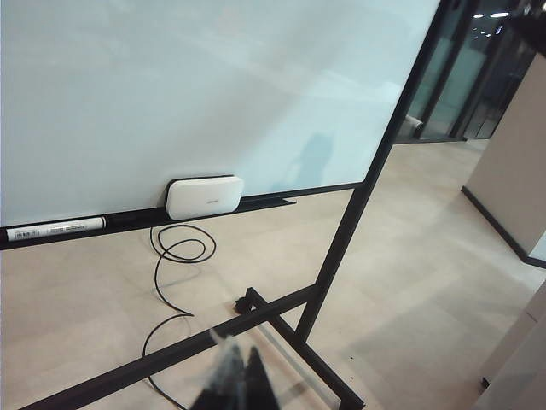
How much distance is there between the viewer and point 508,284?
215.9 cm

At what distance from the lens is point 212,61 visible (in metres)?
0.512

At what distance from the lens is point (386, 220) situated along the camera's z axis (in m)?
2.484

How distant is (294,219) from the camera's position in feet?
7.066

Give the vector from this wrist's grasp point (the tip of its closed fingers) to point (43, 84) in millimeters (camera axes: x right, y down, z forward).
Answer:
(-234, -162, 303)

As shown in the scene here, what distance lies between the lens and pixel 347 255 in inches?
77.02

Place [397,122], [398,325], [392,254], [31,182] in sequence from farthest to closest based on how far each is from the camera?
1. [392,254]
2. [398,325]
3. [397,122]
4. [31,182]

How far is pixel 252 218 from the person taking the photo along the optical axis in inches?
79.94

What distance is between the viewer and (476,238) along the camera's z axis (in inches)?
103.46

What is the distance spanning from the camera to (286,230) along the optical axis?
2017mm

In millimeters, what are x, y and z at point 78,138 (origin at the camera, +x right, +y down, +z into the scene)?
(-232, -77, 449)

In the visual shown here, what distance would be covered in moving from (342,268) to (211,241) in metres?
0.633

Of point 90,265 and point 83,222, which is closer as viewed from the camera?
point 83,222

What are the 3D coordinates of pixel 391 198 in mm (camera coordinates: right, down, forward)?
(818, -55, 2862)

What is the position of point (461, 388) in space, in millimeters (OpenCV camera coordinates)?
(640, 645, 1378)

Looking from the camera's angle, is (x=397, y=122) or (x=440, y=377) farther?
(x=440, y=377)

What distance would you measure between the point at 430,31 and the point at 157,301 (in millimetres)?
1139

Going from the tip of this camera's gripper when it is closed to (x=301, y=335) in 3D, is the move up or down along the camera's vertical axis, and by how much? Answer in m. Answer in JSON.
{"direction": "down", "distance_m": 0.365}

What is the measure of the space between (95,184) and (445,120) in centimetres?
477.1

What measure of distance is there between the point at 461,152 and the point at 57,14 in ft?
17.202

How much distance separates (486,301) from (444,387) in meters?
0.759

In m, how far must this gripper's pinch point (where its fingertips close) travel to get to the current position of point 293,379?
1.228

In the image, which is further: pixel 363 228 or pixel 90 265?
pixel 363 228

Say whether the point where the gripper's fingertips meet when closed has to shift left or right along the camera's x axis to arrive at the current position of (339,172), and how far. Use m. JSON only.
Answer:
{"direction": "right", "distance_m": 0.141}

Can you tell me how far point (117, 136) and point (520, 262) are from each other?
267.2 centimetres

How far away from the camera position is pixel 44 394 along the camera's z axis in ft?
3.166

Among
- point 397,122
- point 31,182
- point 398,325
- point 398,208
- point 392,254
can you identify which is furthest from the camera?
point 398,208
